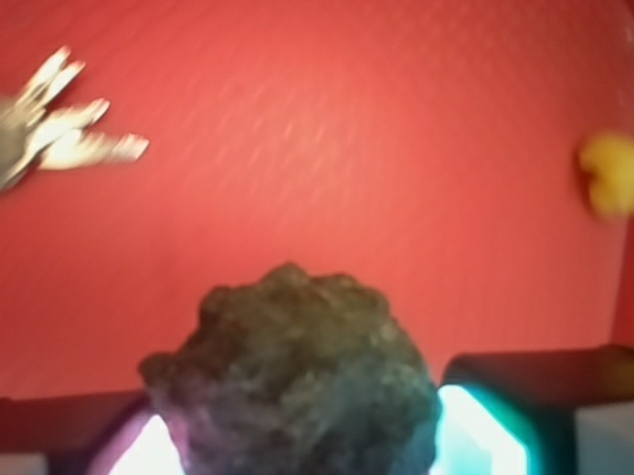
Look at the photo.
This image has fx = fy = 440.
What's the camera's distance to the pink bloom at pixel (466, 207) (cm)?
I can't answer that: there isn't a pink bloom in the photo.
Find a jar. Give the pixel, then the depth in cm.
I can't tell, because I don't see any jar.
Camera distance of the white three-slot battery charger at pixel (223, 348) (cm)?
I don't see a white three-slot battery charger.
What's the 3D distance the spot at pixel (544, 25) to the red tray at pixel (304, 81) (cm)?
10.3 cm.
